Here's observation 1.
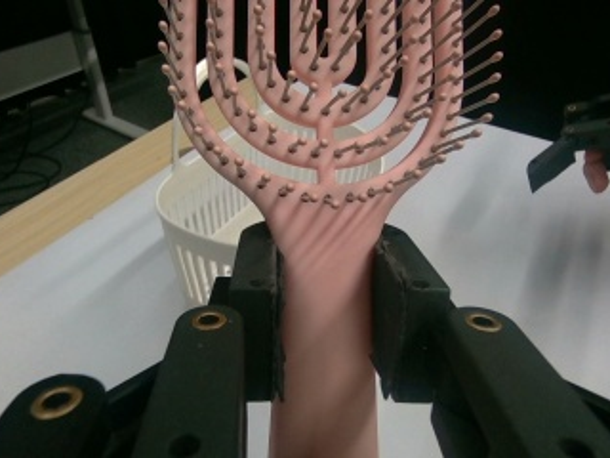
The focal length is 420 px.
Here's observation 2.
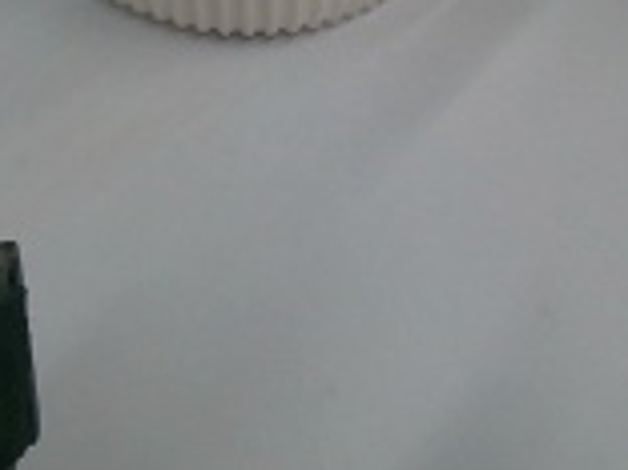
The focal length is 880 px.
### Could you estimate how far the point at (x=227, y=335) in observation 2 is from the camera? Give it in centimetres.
I'd estimate 22.0 centimetres.

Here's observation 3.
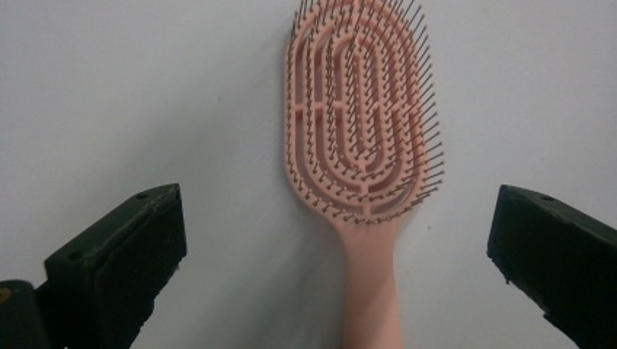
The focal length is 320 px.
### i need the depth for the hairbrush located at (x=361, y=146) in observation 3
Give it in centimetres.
It's 15.4 centimetres away.

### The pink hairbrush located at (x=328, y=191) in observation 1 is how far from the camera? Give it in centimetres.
It's 8.6 centimetres away.

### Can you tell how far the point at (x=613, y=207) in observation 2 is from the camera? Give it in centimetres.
Estimated at 24.9 centimetres.

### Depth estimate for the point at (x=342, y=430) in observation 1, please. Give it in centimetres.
The point at (x=342, y=430) in observation 1 sits about 9.1 centimetres away.

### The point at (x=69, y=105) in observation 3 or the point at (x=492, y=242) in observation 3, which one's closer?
The closer one is the point at (x=492, y=242) in observation 3.

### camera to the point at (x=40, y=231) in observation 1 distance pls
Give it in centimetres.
37.8 centimetres, roughly.

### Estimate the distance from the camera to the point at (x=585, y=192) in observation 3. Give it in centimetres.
It's 17.0 centimetres away.

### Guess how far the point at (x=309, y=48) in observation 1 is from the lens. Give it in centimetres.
About 8.6 centimetres.

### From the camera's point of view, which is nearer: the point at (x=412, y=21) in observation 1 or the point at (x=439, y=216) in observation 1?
Going with the point at (x=412, y=21) in observation 1.

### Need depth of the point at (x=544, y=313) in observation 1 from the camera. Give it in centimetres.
32.6 centimetres or so.

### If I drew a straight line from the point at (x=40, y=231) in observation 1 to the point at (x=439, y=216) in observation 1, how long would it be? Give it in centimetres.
Looks like 38.0 centimetres.

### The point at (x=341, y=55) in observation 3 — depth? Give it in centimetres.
It's roughly 16.4 centimetres from the lens.

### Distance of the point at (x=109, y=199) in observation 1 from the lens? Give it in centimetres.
The point at (x=109, y=199) in observation 1 sits about 41.8 centimetres away.

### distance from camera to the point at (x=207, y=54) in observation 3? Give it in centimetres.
Approximately 17.6 centimetres.

